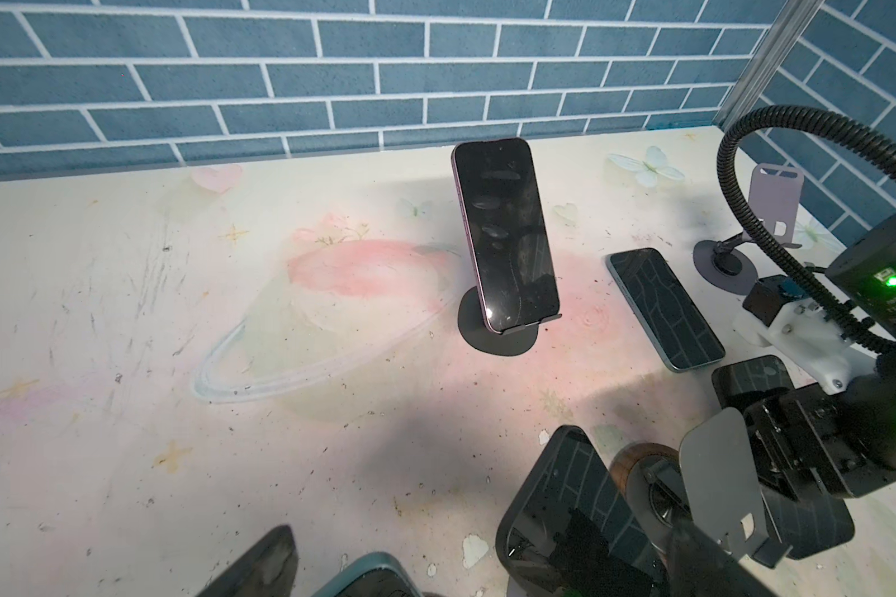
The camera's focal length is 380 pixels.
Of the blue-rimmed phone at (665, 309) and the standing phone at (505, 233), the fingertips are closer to the standing phone.
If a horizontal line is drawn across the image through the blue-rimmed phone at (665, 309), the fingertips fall below it.
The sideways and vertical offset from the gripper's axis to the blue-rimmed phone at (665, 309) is 211 mm right and 87 mm down.
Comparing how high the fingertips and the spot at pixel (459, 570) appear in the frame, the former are higher.
